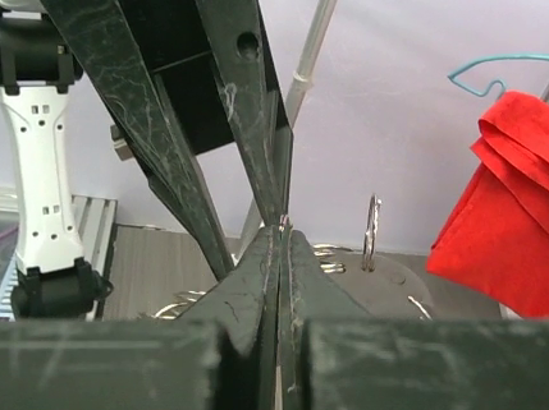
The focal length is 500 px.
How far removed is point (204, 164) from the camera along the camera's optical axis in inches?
33.95

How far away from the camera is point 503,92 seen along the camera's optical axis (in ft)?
2.095

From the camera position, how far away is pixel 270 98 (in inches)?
7.14

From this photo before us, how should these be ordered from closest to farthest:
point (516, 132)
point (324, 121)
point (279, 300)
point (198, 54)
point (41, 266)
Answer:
1. point (279, 300)
2. point (198, 54)
3. point (41, 266)
4. point (516, 132)
5. point (324, 121)

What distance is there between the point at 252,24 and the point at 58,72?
399mm

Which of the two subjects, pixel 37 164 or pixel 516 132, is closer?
pixel 37 164

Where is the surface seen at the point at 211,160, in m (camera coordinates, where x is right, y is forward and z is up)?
(-0.106, 0.859, 0.077)

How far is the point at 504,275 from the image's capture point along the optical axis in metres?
0.719

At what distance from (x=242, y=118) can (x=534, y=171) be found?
22.41 inches

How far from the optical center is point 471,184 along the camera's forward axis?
0.727m

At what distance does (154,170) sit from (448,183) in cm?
87.1

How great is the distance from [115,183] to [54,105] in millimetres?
379

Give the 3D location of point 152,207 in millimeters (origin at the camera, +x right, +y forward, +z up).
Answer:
(-217, 907, -4)

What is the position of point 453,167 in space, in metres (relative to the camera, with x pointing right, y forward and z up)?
(0.341, 0.943, 0.071)

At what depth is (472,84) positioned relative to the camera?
84.6cm

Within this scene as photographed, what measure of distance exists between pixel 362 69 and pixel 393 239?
37.8cm

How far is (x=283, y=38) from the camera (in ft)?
2.504

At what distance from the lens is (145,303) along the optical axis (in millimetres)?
735

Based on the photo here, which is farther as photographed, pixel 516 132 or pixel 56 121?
pixel 516 132

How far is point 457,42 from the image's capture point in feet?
2.622

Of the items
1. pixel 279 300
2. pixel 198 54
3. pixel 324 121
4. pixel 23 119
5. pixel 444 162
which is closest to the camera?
pixel 279 300

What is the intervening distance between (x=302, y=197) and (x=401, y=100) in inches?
9.87

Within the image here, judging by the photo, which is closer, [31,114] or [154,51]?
[154,51]
